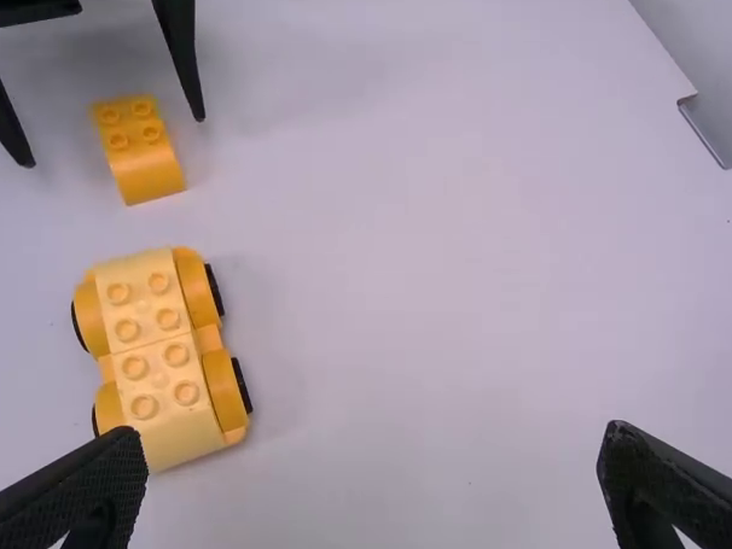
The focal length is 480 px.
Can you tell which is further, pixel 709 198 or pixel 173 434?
pixel 709 198

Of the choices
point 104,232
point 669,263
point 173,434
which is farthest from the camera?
point 669,263

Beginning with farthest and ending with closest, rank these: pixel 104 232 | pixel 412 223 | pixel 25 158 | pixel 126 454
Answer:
1. pixel 412 223
2. pixel 104 232
3. pixel 25 158
4. pixel 126 454

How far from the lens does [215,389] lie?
0.19 metres

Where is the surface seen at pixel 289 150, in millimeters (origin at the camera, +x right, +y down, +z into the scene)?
(-45, -73, 280)

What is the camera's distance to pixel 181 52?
22.6 centimetres

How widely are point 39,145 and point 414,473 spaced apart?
0.26m

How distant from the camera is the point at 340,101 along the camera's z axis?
300 mm

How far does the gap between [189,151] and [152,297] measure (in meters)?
0.11

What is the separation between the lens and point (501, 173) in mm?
304

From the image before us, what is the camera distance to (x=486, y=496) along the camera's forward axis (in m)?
0.23

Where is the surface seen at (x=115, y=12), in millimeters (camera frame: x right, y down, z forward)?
(-155, -163, 293)

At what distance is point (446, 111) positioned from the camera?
12.34 inches

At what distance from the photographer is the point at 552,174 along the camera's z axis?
312 mm

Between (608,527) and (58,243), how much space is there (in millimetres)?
312

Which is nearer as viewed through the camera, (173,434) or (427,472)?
(173,434)

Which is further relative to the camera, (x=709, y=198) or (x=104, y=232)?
(x=709, y=198)

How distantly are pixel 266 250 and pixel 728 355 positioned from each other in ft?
0.94

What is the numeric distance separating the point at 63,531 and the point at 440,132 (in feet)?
0.94

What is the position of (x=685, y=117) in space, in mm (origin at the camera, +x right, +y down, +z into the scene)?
(245, -120, 359)

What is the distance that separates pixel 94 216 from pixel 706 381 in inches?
14.04

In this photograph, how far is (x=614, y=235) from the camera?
0.995 ft

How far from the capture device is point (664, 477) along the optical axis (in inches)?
2.89
